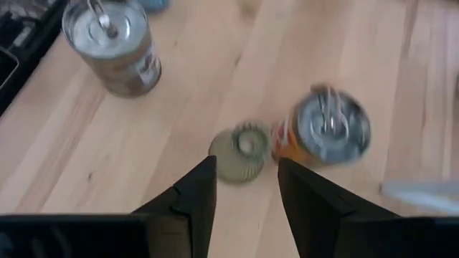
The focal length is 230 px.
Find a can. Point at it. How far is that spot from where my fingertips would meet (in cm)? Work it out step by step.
Where the fingertips would meet: at (250, 168), depth ≈ 10.9 cm
Can: at (105, 28), depth ≈ 21.4 cm
Ahead = object depth - fingertip depth = 21.4 - 10.9 = 10.5 cm
Right of the fingertips ≈ -12.3 cm
Down from the fingertips ≈ -11.1 cm
Distance = √(ahead² + right² + down²) = √(10.5² + (-12.3)² + (-11.1)²) = 19.6 cm
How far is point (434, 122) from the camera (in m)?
0.340
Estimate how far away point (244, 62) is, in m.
0.326
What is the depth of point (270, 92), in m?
0.318
